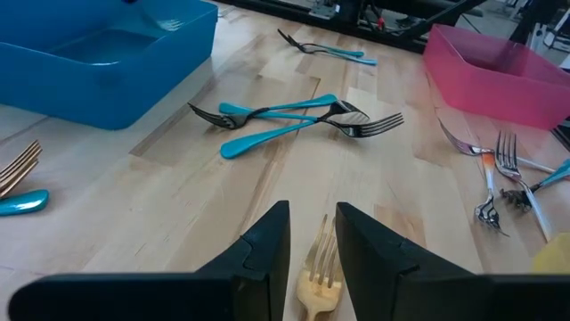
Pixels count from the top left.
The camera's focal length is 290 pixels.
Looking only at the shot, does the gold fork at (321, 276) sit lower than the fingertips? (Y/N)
Y

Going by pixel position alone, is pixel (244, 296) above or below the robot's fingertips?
below

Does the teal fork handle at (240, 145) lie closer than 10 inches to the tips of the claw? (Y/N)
Y

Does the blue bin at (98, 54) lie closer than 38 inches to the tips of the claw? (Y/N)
Y

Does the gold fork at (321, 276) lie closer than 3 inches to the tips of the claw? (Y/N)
N

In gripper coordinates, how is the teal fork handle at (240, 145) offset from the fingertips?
left: 2.2 inches / down: 0.9 inches / forward: 6.6 inches

